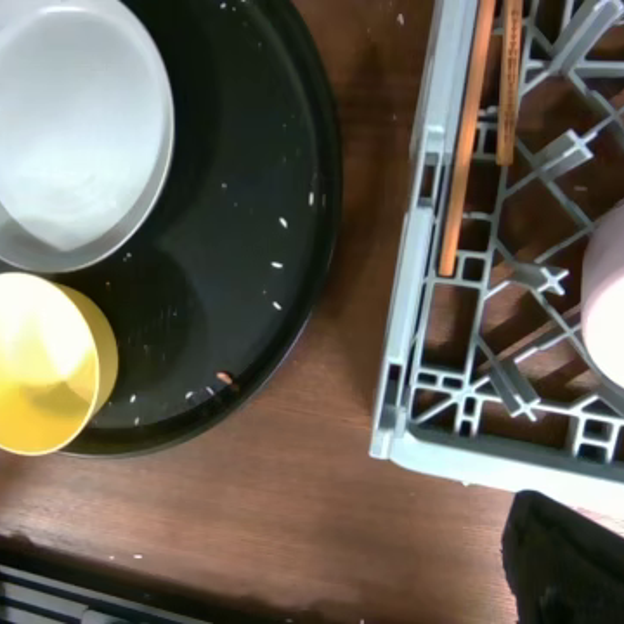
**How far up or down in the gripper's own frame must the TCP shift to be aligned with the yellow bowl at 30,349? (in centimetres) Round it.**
Down 13 cm.

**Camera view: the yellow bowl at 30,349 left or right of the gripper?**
Left.

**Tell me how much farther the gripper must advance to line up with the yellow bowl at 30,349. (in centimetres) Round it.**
Roughly 29 cm.

